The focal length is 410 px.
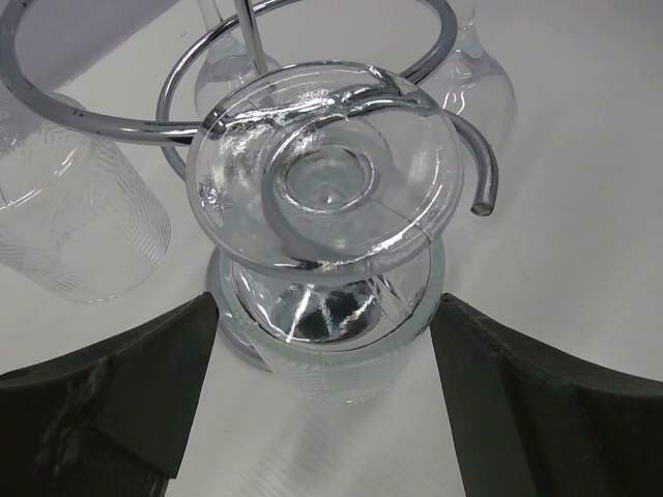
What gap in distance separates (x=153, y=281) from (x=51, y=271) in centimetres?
17.6

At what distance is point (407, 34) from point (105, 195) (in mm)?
418

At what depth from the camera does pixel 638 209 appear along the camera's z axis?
1.115ft

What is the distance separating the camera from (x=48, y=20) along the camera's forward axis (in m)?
0.437

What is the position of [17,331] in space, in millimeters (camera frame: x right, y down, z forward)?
(-263, 65, 333)

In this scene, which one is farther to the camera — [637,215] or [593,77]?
[593,77]

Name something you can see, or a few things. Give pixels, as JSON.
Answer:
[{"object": "wine glass", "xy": [326, 181]}]

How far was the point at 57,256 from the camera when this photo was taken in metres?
0.165

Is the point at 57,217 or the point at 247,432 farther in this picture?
the point at 247,432

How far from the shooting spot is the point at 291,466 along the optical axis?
10.70 inches

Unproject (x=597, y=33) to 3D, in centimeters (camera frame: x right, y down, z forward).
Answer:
(29.0, -24.3, 44.3)

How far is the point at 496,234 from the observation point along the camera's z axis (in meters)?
0.340

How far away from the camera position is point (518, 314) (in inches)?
12.11

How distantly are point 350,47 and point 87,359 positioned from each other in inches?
18.17

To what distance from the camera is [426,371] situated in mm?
294

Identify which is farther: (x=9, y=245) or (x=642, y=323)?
(x=642, y=323)

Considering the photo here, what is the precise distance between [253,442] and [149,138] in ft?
0.797

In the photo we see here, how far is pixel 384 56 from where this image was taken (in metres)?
0.452
